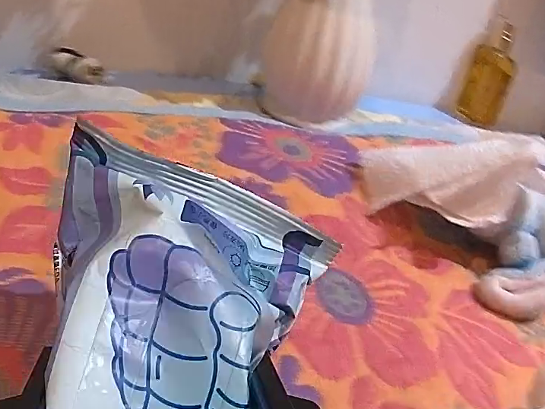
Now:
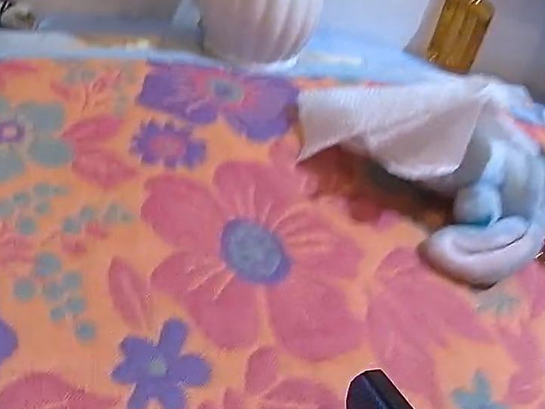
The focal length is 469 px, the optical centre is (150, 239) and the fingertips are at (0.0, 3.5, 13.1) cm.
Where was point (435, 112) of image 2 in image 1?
[488, 169]
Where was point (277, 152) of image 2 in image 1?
[347, 206]
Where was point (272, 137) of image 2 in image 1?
[341, 192]
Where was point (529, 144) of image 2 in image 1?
out of view
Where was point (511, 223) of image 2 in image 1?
out of view
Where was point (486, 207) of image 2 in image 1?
[526, 250]
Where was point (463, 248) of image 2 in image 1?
[509, 288]
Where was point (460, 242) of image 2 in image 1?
[506, 282]
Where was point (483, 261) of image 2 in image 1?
[527, 298]
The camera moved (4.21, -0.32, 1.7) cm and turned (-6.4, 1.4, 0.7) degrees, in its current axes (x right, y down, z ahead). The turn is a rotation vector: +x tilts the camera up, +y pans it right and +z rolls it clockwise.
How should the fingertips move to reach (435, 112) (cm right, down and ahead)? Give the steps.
Match in image 1: (488, 169)
Lens distortion: too large to triangulate
Estimated depth ≈ 18.3 cm
Right of the camera ≈ 13.3 cm
Down from the camera ≈ -5.9 cm
From the fingertips = (right, down, depth) − fingertips = (13.3, -5.9, 18.3) − (0.0, 3.5, 13.1) = (13.3, -9.4, 5.2) cm
Would closing now pinch that exact spot? no
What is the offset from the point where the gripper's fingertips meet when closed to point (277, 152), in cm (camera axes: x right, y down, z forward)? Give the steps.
Match in image 1: (347, 206)
Lens distortion: too large to triangulate
Estimated depth ≈ 24.7 cm
Right of the camera ≈ 6.9 cm
Down from the camera ≈ -4.8 cm
From the fingertips = (right, down, depth) − fingertips = (6.9, -4.8, 24.7) − (0.0, 3.5, 13.1) = (6.9, -8.3, 11.6) cm
Would closing now pinch that exact spot? no
